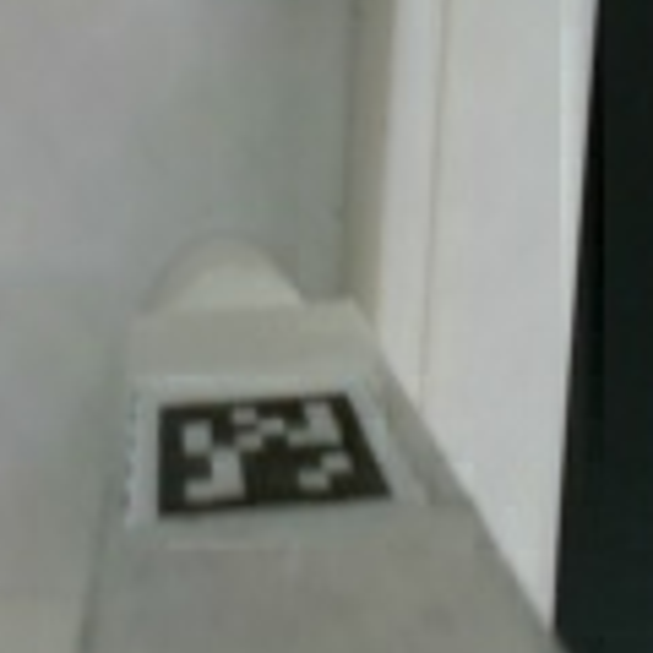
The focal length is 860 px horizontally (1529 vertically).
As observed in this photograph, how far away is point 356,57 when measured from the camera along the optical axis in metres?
0.14

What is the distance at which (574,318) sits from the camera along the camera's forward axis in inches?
6.08

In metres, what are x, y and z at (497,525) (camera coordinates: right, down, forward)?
(0.024, 0.016, 0.126)

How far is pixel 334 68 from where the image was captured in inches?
5.56

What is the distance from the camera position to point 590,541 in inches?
6.23

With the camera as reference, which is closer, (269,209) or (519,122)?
(519,122)

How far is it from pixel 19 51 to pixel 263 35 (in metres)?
0.04

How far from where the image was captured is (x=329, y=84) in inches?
5.56

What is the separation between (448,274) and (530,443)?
18 mm

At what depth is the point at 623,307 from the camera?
0.16m

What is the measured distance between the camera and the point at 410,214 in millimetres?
119

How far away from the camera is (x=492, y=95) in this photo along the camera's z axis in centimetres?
12.0

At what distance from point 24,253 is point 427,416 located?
6.5 cm

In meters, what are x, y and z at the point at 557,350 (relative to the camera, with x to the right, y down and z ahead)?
(0.032, 0.002, 0.125)

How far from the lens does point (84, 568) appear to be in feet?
0.46

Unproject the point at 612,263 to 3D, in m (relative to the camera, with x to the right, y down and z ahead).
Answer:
(0.048, -0.006, 0.155)

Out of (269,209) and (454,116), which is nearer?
(454,116)

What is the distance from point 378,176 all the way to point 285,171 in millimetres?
23

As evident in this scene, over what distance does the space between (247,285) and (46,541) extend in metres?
0.04
